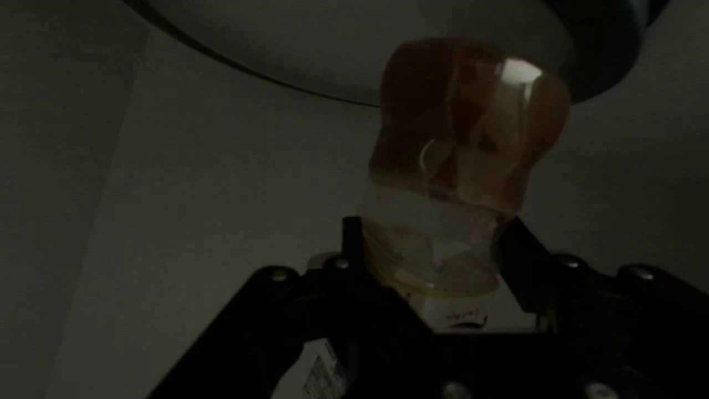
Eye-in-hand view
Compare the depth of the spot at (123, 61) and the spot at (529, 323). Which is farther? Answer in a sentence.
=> It would be the spot at (529, 323).
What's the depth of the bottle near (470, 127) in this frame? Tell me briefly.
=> 14.0 cm from the camera.
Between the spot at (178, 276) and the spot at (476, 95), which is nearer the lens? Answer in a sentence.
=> The closer one is the spot at (476, 95).
